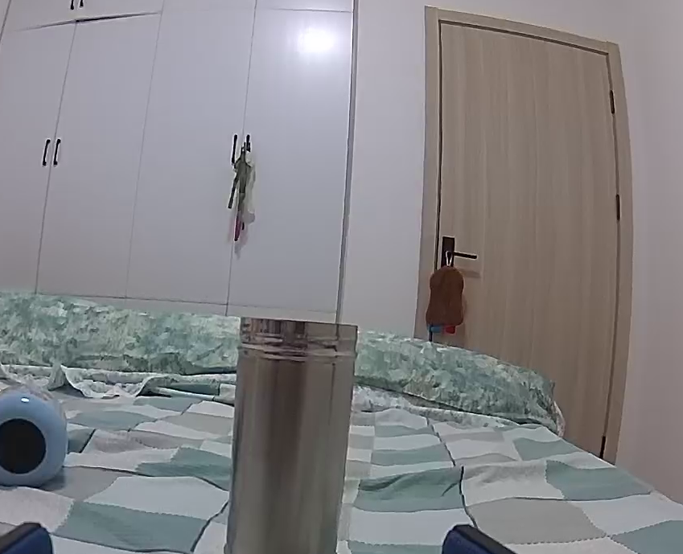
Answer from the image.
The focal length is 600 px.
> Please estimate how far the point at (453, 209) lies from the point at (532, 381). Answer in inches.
49.5 in
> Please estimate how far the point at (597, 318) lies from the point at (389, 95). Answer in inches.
49.1 in
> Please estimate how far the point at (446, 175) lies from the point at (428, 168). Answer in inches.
3.0 in
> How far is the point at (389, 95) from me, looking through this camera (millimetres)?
2443 mm
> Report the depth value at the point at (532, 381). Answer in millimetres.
1231 mm
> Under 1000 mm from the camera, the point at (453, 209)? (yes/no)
no
